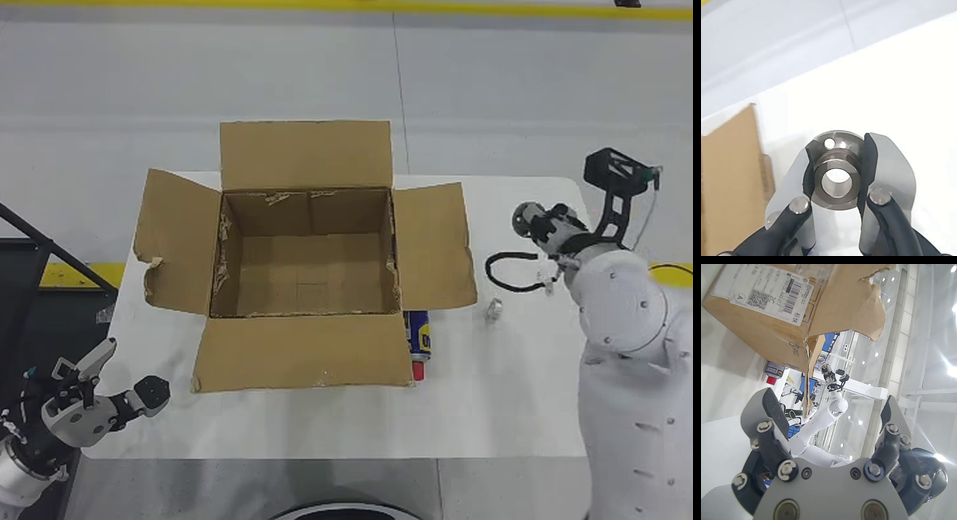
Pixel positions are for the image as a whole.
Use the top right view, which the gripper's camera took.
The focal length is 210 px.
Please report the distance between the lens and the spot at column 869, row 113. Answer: 38.4 centimetres.
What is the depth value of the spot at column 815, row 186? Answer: Around 12.2 centimetres.
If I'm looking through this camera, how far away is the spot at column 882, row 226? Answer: I'd estimate 7.6 centimetres.
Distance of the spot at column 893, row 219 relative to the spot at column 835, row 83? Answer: Just about 37.2 centimetres.
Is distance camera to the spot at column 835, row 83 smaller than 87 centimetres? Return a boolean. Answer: true
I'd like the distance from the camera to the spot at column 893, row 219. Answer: Approximately 7.4 centimetres.
